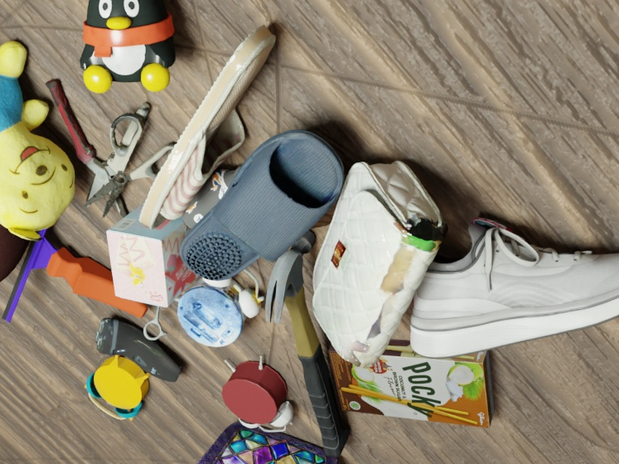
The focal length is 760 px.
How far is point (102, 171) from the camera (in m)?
0.928
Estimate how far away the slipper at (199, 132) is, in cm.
80.6
